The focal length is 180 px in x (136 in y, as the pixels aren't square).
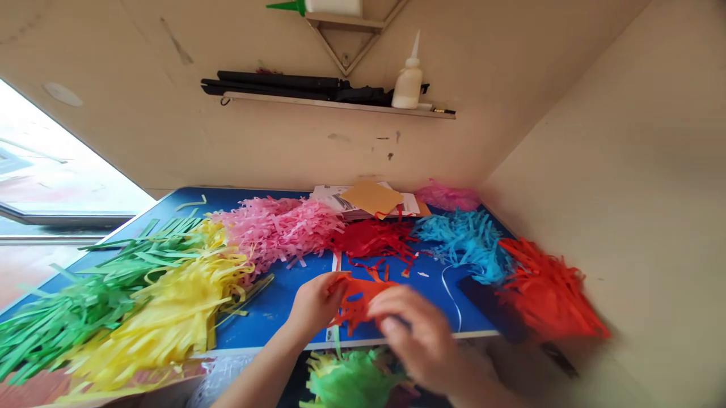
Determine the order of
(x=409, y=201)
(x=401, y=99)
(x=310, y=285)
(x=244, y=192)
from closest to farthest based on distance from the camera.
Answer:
(x=310, y=285), (x=401, y=99), (x=409, y=201), (x=244, y=192)

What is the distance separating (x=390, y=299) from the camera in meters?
0.210

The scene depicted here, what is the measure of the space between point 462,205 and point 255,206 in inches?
26.61

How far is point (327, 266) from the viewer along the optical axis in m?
0.473

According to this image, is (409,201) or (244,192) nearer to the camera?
(409,201)

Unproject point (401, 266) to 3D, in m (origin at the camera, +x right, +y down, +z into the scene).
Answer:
(0.091, 0.223, 0.482)

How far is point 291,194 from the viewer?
78.0 centimetres

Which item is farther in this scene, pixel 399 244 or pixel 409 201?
pixel 409 201

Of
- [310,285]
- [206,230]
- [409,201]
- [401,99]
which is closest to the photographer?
[310,285]

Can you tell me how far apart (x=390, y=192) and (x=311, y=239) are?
34.1 cm

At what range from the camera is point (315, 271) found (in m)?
0.457

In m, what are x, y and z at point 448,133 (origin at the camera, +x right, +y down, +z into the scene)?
(0.255, -0.296, 0.563)

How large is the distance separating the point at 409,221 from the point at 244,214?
497 millimetres

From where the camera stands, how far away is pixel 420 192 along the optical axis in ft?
2.516

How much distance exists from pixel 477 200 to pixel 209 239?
89.0 centimetres

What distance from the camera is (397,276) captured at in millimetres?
462

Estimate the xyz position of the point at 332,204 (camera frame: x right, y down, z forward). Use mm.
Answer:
(-112, 2, 572)

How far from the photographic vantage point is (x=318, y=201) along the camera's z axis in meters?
0.529

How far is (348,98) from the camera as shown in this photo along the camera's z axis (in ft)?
1.309

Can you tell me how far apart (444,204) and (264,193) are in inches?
29.54

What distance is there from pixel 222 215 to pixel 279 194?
297 mm

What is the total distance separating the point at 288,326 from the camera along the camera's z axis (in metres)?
0.257

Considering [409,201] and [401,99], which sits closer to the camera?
[401,99]
